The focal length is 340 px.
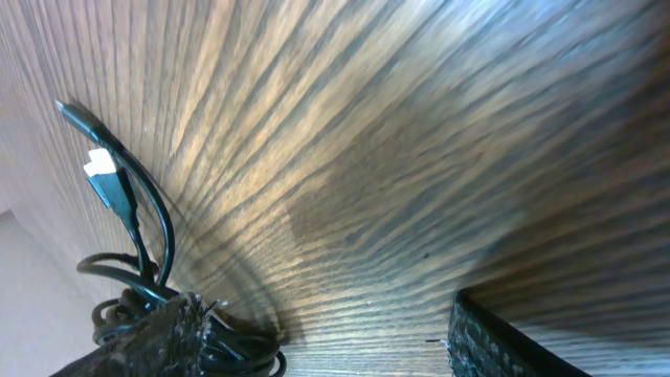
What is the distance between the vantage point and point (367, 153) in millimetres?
85

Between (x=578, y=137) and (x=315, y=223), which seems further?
(x=315, y=223)

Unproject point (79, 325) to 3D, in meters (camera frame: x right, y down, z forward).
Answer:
(-0.626, 0.342, 0.832)

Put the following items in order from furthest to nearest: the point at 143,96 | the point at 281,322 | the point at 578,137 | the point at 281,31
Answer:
the point at 281,322 > the point at 143,96 > the point at 281,31 > the point at 578,137

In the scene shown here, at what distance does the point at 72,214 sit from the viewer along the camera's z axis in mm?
358

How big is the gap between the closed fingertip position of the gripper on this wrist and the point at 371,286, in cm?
2.4

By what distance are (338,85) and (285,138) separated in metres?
0.028

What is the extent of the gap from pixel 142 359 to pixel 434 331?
0.274 ft

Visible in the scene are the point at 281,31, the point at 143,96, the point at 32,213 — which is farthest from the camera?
the point at 32,213

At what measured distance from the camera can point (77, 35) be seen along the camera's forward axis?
0.140m

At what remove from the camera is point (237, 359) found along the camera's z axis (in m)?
0.181

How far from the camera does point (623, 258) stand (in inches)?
2.50

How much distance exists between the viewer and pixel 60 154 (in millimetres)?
257

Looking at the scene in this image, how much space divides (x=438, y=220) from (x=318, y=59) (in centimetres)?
4.8

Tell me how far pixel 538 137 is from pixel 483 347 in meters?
0.047

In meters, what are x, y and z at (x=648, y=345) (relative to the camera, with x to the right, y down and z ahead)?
(0.066, 0.033, 0.070)

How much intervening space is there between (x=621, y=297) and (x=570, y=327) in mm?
15

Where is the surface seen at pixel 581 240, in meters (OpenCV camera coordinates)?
(0.049, 0.011, 0.066)

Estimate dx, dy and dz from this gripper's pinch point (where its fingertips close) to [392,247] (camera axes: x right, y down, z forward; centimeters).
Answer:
(1.8, -1.7, 0.4)

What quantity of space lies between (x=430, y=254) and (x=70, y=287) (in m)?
1.055

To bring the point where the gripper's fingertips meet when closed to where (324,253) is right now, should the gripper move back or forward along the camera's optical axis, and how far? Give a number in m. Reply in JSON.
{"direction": "forward", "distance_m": 0.027}

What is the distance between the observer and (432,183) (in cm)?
7.9

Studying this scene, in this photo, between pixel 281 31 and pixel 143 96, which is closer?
pixel 281 31

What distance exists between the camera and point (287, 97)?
0.298ft

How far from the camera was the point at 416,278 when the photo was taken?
0.100 m

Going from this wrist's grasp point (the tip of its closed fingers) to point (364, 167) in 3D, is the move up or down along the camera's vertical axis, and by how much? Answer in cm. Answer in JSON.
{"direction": "up", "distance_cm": 4.0}

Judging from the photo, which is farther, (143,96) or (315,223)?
(143,96)
